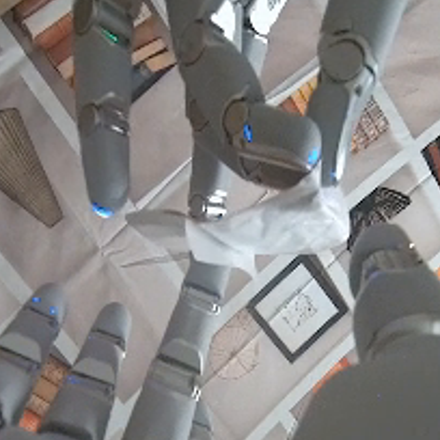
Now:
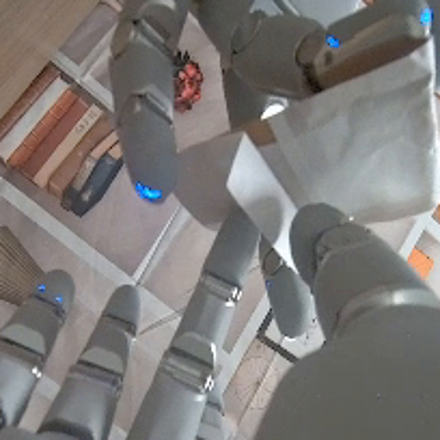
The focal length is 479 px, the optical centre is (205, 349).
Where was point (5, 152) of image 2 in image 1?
[34, 27]
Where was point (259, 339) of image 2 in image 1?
[243, 312]
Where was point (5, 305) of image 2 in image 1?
out of view
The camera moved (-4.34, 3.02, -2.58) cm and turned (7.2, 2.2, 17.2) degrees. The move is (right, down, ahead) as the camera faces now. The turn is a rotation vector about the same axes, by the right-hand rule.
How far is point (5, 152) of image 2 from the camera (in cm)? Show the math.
Same point in image 1: (34, 27)
Lens distortion: small, but non-square pixels can throw off triangulation
Estimated depth ≈ 56.9 cm
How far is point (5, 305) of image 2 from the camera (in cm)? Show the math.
Same point in image 1: out of view, so can't triangulate
Estimated depth ≈ 55.0 cm
